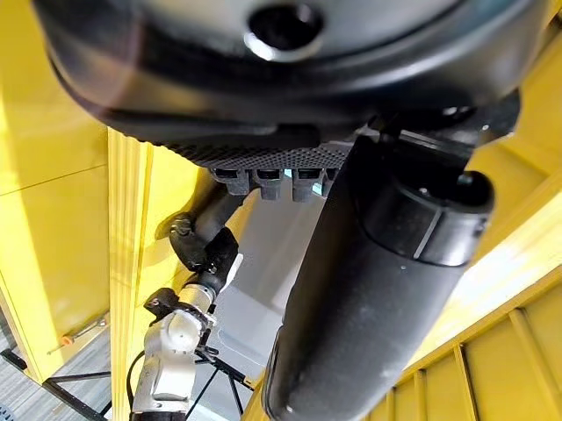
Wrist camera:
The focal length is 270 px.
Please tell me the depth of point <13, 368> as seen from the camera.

That's 94.9 cm.

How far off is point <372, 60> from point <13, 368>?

roughly 148.4 cm

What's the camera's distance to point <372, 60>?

That's 4.7 cm.

